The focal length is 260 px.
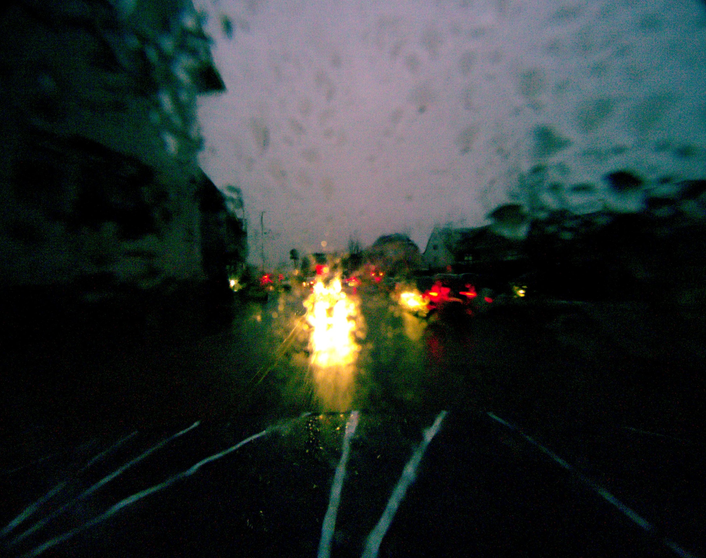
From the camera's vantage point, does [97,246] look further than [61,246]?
Yes

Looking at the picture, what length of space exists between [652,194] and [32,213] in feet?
158

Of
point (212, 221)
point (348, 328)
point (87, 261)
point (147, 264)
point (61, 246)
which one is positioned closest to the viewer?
point (61, 246)

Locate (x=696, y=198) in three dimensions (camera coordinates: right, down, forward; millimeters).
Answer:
(37690, -8800, 28410)

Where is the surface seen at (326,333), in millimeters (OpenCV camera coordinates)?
(-813, 1687, 8197)

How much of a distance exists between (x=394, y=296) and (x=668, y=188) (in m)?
34.1

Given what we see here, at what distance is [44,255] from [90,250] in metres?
0.55

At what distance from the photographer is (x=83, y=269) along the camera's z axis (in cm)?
407

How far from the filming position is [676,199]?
27475mm

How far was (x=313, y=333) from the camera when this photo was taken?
8239mm

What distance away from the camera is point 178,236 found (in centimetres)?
584

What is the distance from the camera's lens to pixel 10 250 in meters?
3.30

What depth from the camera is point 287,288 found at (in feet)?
99.7

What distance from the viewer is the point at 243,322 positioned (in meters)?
9.76

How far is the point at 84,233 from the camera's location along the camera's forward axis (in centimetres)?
420

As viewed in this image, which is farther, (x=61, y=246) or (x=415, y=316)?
(x=415, y=316)

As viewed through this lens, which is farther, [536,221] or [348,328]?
[536,221]

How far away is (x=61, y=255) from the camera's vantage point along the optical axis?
3.81 metres

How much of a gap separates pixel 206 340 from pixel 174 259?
239cm

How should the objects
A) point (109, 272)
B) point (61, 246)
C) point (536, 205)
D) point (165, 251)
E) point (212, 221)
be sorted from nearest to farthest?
point (61, 246) < point (109, 272) < point (165, 251) < point (536, 205) < point (212, 221)

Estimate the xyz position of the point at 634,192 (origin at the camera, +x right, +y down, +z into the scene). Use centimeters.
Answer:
(3423, -1042, 3157)

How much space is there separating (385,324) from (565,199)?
744cm

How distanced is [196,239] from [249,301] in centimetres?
1328
